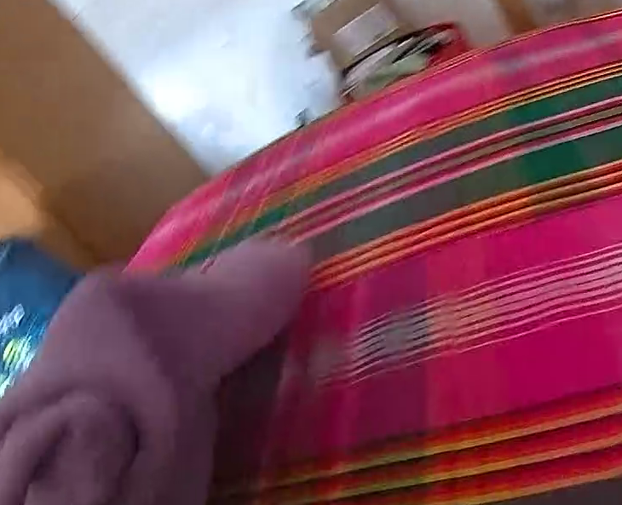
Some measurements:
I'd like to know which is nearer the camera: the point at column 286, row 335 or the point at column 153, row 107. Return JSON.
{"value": "point at column 286, row 335"}
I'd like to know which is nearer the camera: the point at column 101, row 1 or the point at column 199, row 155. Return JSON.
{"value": "point at column 101, row 1"}
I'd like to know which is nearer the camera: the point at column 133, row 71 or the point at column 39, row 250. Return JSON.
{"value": "point at column 39, row 250"}
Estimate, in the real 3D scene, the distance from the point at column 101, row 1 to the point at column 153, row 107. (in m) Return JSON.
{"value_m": 0.4}
